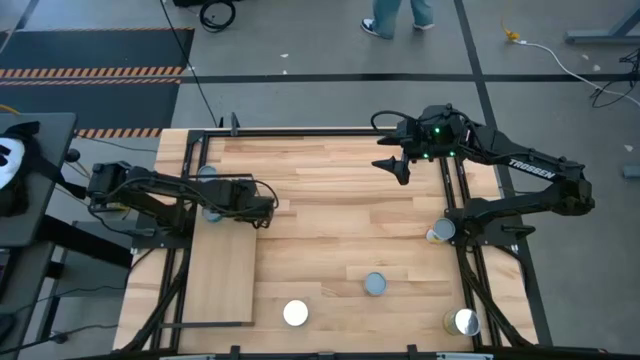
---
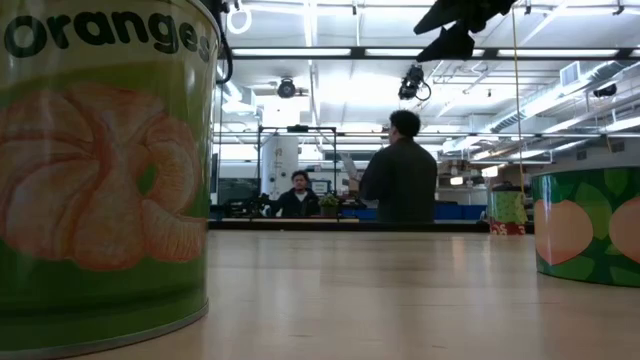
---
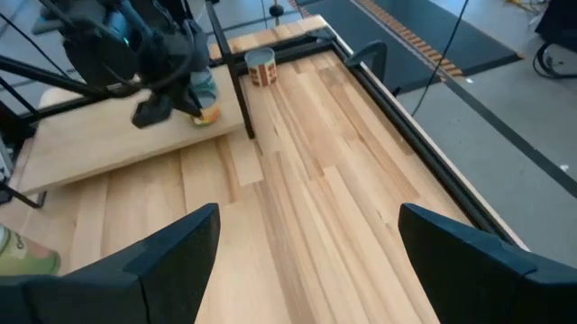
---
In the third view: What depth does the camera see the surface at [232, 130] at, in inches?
23 inches
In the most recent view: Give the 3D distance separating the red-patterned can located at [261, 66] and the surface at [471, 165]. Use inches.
51 inches
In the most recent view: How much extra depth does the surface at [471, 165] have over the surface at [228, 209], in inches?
38 inches
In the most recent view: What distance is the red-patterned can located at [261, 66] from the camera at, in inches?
24 inches
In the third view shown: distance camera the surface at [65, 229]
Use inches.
19 inches
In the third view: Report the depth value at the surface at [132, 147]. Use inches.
20 inches
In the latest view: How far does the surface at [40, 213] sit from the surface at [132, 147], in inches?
8 inches
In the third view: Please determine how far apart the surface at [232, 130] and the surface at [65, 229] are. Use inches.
13 inches
